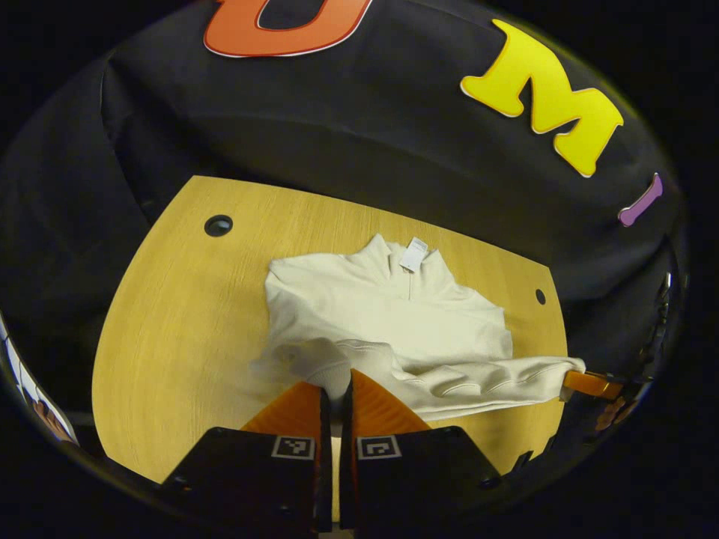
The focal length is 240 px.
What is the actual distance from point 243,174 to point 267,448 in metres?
0.576

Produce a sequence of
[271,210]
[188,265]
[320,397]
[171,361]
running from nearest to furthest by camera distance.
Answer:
1. [320,397]
2. [171,361]
3. [188,265]
4. [271,210]

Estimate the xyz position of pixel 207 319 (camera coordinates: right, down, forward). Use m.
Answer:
(-0.224, 0.083, 0.295)

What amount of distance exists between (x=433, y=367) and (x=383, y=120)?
494mm

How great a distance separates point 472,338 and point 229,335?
416mm

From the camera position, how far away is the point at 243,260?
368 mm

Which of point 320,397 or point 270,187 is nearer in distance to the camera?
point 320,397

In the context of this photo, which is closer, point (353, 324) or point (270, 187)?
point (353, 324)

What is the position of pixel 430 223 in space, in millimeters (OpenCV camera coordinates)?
(177, -130, 568)

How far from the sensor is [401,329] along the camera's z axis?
0.372m

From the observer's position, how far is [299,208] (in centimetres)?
48.3

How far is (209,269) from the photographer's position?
338 millimetres

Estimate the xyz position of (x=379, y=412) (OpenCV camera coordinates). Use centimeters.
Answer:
(1.1, 7.5, 9.3)

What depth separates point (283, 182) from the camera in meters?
0.490

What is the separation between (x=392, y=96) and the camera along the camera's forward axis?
12.57 inches

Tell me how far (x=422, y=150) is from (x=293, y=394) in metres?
0.483

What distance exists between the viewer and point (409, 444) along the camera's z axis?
2.41 inches

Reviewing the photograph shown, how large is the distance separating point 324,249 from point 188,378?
13.29 inches

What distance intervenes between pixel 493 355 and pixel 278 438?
0.451 metres

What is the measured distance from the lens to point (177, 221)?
1.208ft

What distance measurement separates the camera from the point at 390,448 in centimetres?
6.0

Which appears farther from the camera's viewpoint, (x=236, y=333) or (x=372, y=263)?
(x=372, y=263)

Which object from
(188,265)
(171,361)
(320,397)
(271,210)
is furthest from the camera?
(271,210)
